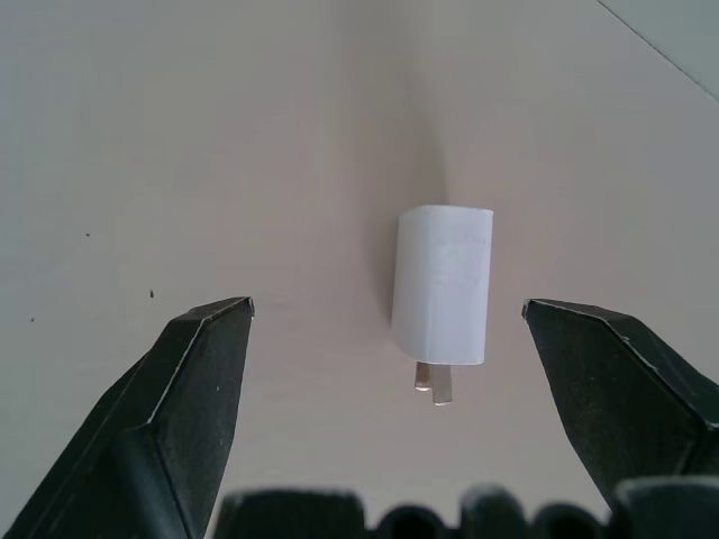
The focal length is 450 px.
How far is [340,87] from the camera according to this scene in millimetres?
164

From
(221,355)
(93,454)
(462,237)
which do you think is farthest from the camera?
(462,237)

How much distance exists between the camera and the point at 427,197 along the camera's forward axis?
0.170 metres

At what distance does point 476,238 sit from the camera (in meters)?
0.147

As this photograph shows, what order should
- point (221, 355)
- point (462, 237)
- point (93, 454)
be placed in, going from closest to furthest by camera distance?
point (93, 454)
point (221, 355)
point (462, 237)

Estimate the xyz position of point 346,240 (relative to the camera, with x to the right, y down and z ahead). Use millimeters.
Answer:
(-3, -10, 166)

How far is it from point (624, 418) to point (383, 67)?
142 millimetres

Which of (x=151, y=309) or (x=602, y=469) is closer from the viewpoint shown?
(x=602, y=469)

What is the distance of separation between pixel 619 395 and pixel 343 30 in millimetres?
150

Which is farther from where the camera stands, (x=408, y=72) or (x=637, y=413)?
(x=408, y=72)

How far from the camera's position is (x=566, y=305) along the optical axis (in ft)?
0.301

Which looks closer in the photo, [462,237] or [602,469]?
[602,469]

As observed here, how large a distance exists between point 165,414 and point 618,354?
0.069 meters

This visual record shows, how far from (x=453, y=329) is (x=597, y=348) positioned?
7.0 centimetres

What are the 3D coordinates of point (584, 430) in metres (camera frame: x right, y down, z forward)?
(0.042, 0.030, 0.081)

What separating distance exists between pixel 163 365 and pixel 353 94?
130 millimetres

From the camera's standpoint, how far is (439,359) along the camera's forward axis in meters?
0.146

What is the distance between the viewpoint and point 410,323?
15.4 centimetres

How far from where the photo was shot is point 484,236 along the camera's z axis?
0.148 metres

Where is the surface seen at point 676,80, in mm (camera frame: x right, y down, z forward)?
(137, -80, 189)

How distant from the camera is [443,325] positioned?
0.147 m

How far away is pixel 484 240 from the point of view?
0.148 meters
